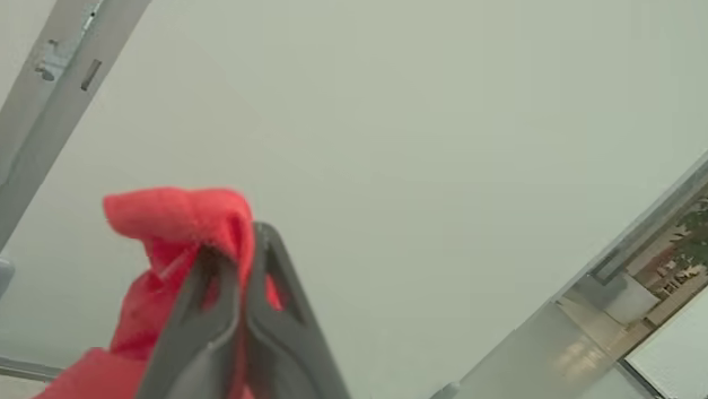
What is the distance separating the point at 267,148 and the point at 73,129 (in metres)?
0.221

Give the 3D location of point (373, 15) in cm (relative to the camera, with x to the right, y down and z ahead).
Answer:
(1.8, -19.7, 61.1)

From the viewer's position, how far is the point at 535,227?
3.315 ft

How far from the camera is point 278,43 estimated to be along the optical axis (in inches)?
22.67

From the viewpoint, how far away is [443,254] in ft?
3.084

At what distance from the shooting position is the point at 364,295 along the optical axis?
91.2 centimetres

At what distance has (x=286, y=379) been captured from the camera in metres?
0.073

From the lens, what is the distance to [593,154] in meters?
0.951

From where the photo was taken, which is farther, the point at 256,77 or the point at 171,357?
the point at 256,77

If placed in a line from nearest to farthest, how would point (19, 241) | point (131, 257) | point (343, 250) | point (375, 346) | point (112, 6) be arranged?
point (112, 6) → point (19, 241) → point (131, 257) → point (343, 250) → point (375, 346)

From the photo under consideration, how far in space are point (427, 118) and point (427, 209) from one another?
16.2cm

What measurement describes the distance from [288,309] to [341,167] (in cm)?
63.5

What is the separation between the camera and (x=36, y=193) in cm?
53.9

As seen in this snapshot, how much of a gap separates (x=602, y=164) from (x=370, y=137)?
454 mm

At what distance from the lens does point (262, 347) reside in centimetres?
7.9

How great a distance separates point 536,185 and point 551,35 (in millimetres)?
259

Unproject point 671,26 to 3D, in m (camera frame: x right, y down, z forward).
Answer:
(0.421, -0.234, 0.852)

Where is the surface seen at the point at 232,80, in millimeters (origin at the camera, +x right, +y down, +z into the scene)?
(-127, -126, 574)

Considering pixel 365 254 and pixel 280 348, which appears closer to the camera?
pixel 280 348

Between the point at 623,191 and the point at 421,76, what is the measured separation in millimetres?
542

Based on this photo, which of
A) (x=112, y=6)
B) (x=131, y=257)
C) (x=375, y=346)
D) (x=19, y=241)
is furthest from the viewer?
(x=375, y=346)

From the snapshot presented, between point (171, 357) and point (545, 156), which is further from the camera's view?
point (545, 156)

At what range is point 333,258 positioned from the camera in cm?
82.2
